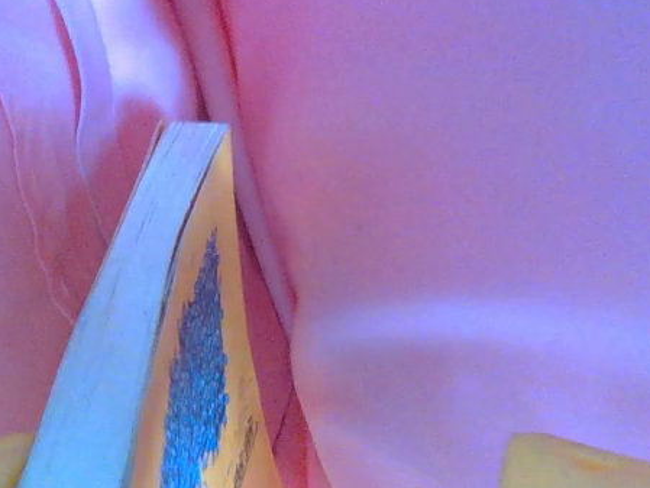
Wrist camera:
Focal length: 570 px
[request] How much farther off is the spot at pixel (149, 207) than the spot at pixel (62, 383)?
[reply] Around 21 mm.
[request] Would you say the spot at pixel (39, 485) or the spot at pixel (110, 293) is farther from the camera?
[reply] The spot at pixel (110, 293).
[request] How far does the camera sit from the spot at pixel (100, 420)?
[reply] Around 78 mm.
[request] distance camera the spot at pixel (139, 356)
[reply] Around 84 mm.
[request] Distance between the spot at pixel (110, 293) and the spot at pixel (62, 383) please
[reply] Around 16 mm.
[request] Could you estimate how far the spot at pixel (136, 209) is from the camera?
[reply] Around 102 mm.
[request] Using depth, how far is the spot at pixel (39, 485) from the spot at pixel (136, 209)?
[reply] Around 49 mm.
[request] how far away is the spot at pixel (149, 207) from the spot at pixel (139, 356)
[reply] Around 30 mm.
